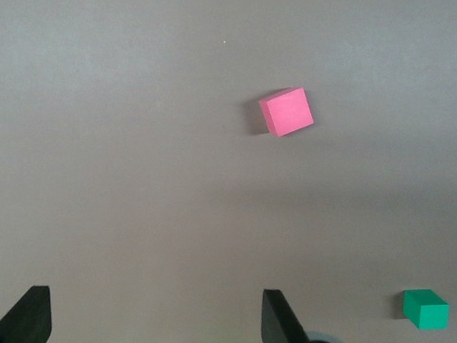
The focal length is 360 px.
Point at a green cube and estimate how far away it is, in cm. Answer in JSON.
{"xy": [427, 310], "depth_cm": 63.7}
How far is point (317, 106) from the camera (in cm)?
61.3
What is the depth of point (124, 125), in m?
0.631
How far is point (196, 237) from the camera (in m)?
0.674
